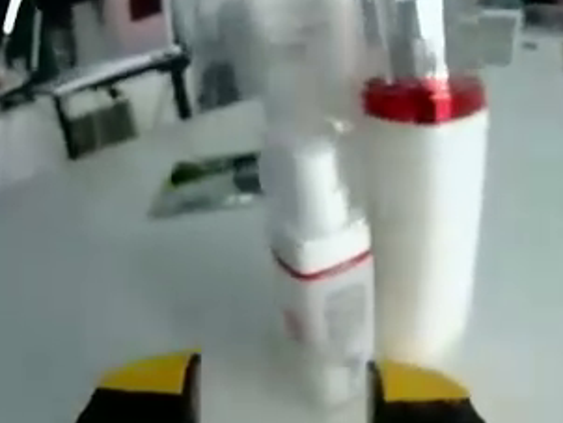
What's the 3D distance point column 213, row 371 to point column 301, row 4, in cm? 17.8
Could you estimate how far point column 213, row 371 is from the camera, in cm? 19.0
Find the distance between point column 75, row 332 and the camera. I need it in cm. 22.2
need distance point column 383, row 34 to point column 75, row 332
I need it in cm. 24.0
